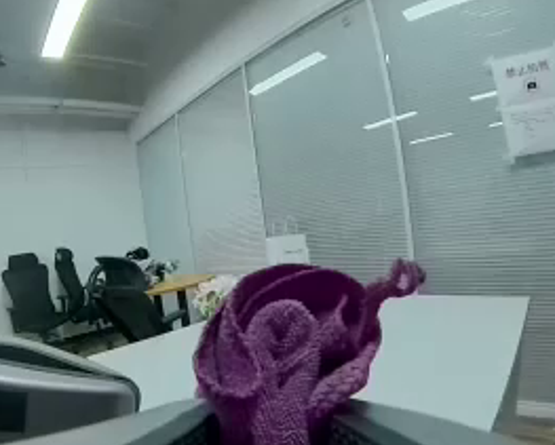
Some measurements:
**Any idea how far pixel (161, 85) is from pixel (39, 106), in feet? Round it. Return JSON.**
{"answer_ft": 5}

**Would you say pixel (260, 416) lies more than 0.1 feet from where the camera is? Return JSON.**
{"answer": true}

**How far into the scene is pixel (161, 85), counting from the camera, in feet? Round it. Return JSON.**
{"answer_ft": 11}

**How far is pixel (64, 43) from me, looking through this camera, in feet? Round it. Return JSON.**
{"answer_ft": 7}

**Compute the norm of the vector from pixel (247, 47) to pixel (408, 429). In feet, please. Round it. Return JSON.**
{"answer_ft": 9}

